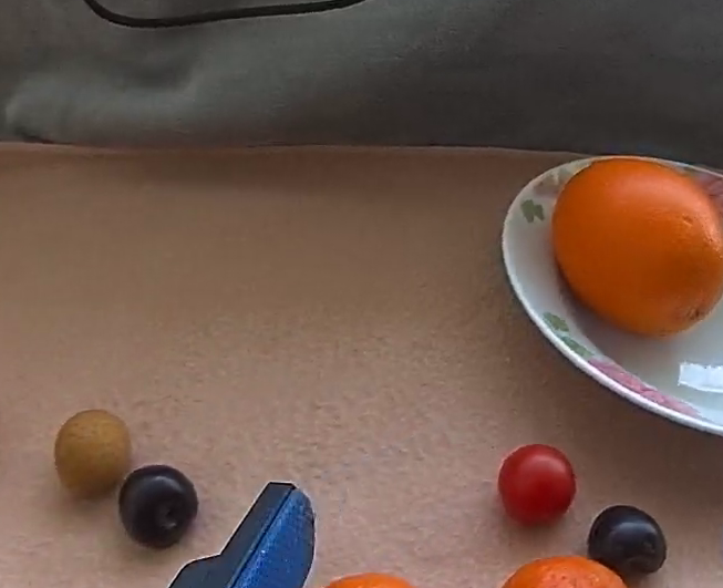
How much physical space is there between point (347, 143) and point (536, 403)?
16.1cm

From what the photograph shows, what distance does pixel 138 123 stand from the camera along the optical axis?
0.316m

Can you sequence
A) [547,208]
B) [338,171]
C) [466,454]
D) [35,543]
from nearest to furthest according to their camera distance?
[35,543] < [466,454] < [547,208] < [338,171]

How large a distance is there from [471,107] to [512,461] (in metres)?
0.180

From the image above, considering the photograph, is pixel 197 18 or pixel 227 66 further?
pixel 227 66

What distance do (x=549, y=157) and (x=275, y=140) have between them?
0.140 meters

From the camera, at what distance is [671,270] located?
220 mm

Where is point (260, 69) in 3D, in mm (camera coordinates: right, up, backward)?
(-49, 101, -298)

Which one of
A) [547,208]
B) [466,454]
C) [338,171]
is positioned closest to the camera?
[466,454]

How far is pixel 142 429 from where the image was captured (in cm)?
22.2

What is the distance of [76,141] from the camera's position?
324 millimetres

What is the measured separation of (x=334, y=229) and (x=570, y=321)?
0.114 m

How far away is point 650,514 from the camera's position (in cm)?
20.2

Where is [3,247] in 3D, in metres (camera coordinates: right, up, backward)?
(-0.167, 0.022, -0.283)

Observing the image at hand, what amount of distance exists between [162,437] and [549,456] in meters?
0.127

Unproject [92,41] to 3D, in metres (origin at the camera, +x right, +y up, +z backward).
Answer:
(-0.137, 0.120, -0.300)

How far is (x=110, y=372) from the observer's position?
23.8 centimetres

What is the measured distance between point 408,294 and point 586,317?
72 millimetres

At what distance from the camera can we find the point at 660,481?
0.694 feet

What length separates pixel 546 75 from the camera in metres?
0.299

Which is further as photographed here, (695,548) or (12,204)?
(12,204)

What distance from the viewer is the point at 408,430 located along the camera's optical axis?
0.746ft

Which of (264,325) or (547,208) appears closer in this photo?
(264,325)
